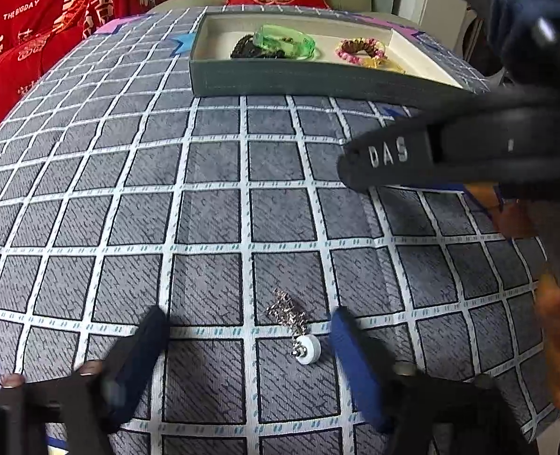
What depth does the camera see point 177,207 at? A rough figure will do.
Close to 15 centimeters.
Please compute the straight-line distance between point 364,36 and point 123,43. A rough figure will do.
The distance is about 37 centimeters.
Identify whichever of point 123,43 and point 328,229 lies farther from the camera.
It would be point 123,43.
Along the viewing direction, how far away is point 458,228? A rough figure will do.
The camera is 17 centimeters from point 458,228.
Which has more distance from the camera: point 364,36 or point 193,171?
I think point 364,36.
